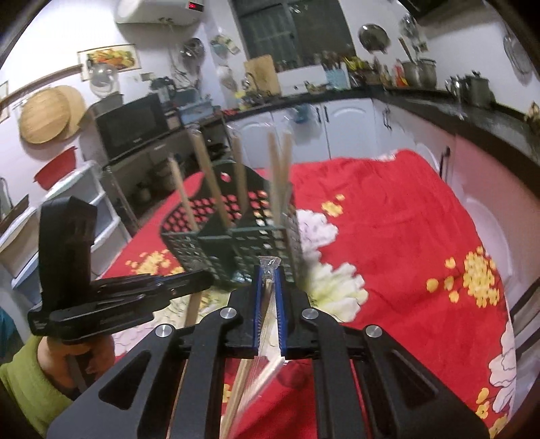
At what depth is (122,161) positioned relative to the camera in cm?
81.9

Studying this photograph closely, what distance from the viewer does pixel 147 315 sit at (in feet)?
0.374

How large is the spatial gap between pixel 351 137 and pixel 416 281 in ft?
4.951

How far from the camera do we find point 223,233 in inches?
11.23

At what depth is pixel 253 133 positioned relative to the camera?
1661mm

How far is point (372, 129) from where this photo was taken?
1.325 meters

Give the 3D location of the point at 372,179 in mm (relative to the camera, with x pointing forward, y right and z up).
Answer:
(412, 230, 94)

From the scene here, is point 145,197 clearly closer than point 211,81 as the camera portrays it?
Yes

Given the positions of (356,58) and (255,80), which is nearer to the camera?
(356,58)

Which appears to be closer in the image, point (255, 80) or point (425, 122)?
point (425, 122)

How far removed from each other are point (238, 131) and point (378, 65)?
1491mm

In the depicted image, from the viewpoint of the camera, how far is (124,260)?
420mm

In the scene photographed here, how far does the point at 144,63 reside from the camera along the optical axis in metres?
1.116

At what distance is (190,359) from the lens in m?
0.051

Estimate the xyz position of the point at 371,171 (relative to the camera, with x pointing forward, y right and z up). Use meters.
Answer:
(0.443, 0.246, 0.121)

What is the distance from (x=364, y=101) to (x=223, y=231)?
1.504 meters

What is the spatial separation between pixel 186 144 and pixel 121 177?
74.7 cm
